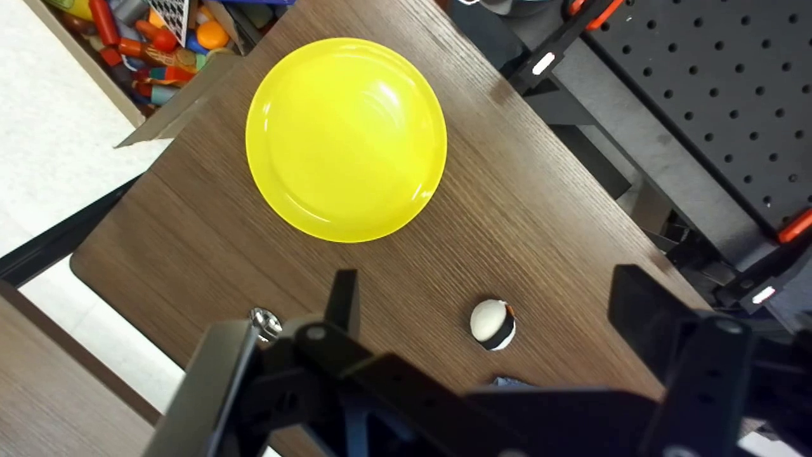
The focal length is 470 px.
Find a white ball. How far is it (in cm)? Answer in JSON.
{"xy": [491, 324], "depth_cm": 45.1}
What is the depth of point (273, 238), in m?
0.472
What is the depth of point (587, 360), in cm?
49.8
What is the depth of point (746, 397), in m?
0.096
